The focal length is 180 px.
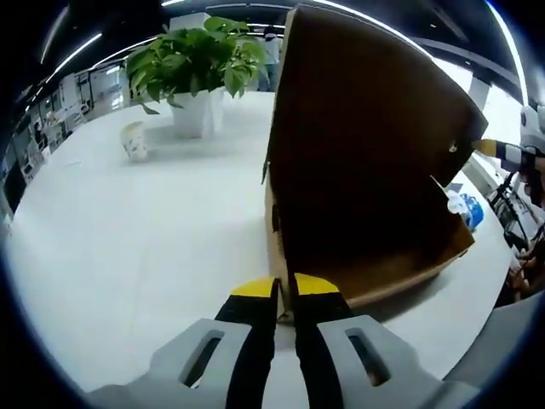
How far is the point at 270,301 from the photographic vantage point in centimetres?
8.1

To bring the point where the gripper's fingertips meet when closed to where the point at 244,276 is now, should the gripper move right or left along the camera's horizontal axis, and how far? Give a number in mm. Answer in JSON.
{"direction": "left", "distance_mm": 38}

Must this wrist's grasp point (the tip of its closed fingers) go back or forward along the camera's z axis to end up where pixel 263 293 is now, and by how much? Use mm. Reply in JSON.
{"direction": "back", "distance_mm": 37}

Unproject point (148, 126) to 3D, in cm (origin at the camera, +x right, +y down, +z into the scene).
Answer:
(-46.2, -24.9, 47.2)

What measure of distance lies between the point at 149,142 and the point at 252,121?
12.53 inches

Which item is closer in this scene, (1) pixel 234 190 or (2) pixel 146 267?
(2) pixel 146 267

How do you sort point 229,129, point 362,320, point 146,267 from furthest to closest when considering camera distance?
point 229,129 → point 146,267 → point 362,320

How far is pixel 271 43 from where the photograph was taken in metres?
1.85

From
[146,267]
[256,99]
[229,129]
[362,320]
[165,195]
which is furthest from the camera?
[256,99]

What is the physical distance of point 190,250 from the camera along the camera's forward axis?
20.4 centimetres

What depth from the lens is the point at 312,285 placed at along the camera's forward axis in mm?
92

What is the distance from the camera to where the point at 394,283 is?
0.621 feet

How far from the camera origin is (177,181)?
0.29m

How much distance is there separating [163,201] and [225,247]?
0.14 m

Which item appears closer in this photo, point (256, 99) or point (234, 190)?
point (234, 190)

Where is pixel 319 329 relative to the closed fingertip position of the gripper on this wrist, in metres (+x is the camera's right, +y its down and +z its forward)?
(0.018, 0.000, -0.070)

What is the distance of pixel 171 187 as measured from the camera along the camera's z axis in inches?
10.96

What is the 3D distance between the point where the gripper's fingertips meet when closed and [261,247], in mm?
101

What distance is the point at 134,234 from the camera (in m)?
0.20

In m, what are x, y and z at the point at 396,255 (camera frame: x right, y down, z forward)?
(0.174, 0.086, 0.220)

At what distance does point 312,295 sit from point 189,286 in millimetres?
159

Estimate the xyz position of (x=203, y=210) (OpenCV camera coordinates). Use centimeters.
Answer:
(-11.4, 2.0, 25.3)

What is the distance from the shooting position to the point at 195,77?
28.1 centimetres

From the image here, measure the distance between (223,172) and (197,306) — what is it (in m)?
0.23

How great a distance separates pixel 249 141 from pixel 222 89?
15.2cm

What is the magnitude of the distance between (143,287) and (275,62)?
9.176ft

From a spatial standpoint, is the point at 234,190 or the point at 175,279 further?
the point at 234,190
